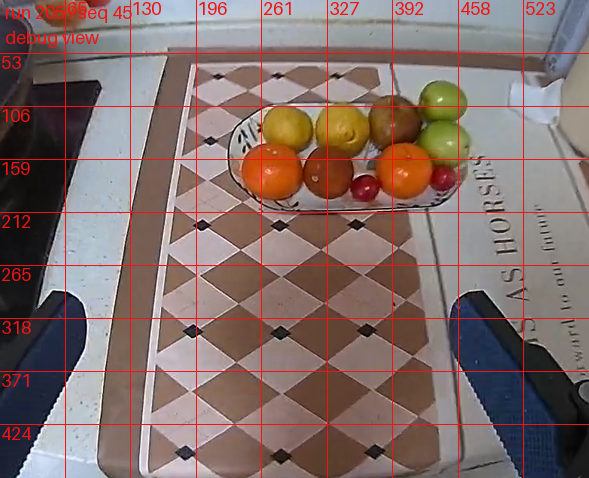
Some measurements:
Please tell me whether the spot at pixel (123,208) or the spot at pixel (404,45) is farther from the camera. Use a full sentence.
In terms of distance to the camera, between the spot at pixel (123,208) and the spot at pixel (404,45) the larger belongs to the spot at pixel (404,45).
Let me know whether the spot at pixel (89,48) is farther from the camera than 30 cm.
yep
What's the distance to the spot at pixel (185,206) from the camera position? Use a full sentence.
From the lens, the spot at pixel (185,206) is about 50.7 cm away.
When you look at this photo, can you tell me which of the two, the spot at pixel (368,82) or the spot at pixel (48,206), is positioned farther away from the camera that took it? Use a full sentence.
Ranking the spot at pixel (368,82) and the spot at pixel (48,206) by depth, the farther comes out as the spot at pixel (368,82).
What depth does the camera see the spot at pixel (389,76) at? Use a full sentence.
In this image, the depth of the spot at pixel (389,76) is roughly 62.3 cm.
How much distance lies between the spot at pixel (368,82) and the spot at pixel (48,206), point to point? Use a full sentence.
In the real scene, the spot at pixel (368,82) and the spot at pixel (48,206) are separated by 45.3 cm, point to point.
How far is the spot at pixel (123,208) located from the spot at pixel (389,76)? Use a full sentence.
Going straight from the spot at pixel (123,208) to the spot at pixel (389,76) covers 40.5 cm.
